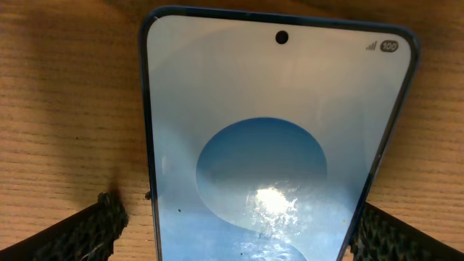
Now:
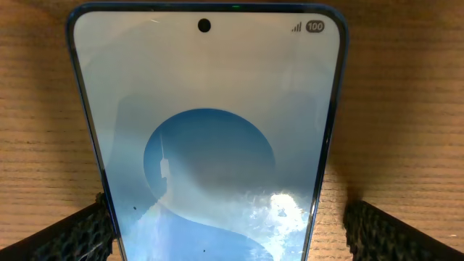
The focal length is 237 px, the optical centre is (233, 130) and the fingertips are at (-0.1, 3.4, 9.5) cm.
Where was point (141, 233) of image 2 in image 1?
[180, 234]
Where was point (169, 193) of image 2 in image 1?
[216, 196]
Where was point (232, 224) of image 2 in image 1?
[274, 230]
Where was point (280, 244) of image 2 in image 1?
[317, 250]
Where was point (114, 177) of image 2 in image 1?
[164, 178]
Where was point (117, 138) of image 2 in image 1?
[174, 139]
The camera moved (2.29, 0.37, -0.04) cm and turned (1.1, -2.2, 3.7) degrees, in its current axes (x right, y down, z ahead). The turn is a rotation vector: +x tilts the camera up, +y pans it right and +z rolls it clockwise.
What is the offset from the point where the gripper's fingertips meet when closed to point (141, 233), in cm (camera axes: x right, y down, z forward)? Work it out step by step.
In image 1: (180, 234)
Lens distortion: small
With the camera's turn undone = (180, 234) rotated by (-1.1, 2.2, -3.7) degrees = (196, 242)
Parallax in x = 196 - 141 = 55 px
Pixels from centre = 196 - 233 = -37 px
Depth = (focal length × move right - pixels from centre × move ahead) / parallax = (237 × 2.29 - (-37) × (-0.04)) / 55 = (542.73 - 1.48) / 55 = 541.25 / 55 = 9.8 cm
Right of the camera = (x - centre x) × depth / focal length = (141 - 233) × 9.8 / 237 = -3.8 cm
Down from the camera = (y - centre y) × depth / focal length = (233 - 130) × 9.8 / 237 = 4.3 cm
From the fingertips = (right, down, depth) - fingertips = (-3.8, 4.3, 9.8) - (-0.1, 3.4, 9.5) = (-3.7, 0.9, 0.3) cm
Between the fingers? maybe
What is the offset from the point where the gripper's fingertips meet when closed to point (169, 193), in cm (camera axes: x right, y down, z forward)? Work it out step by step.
In image 1: (216, 196)
Lens distortion: small
With the camera's turn undone = (216, 196) rotated by (-1.1, 2.2, -3.7) degrees = (230, 201)
Parallax in x = 230 - 169 = 61 px
Pixels from centre = 230 - 233 = -3 px
Depth = (focal length × move right - pixels from centre × move ahead) / parallax = (237 × 2.29 - (-3) × (-0.04)) / 61 = (542.73 - 0.12) / 61 = 542.61 / 61 = 8.9 cm
Right of the camera = (x - centre x) × depth / focal length = (169 - 233) × 8.9 / 237 = -2.4 cm
Down from the camera = (y - centre y) × depth / focal length = (193 - 130) × 8.9 / 237 = 2.4 cm
From the fingertips = (right, down, depth) - fingertips = (-2.4, 2.4, 8.9) - (-0.1, 3.4, 9.5) = (-2.3, -1.0, -0.6) cm
Between the fingers? maybe
